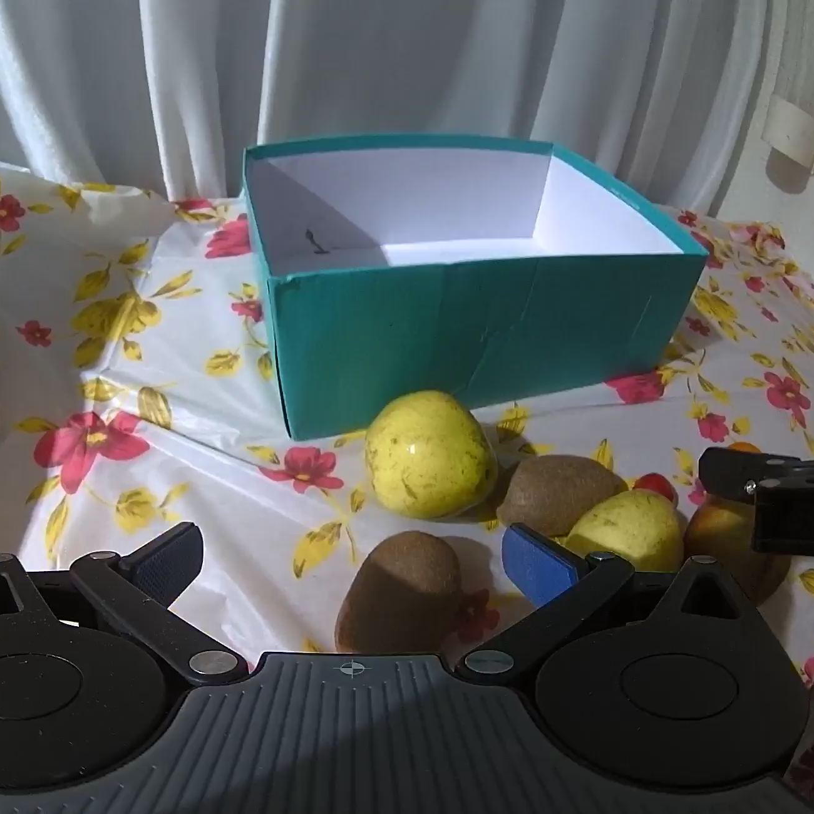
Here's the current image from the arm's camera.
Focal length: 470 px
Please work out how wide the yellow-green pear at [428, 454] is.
5.5 cm
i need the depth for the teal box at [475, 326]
22.8 cm
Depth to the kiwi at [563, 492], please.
20.5 cm
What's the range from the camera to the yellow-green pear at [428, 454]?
19.6 cm
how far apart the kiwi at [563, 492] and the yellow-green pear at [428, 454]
7.2 cm
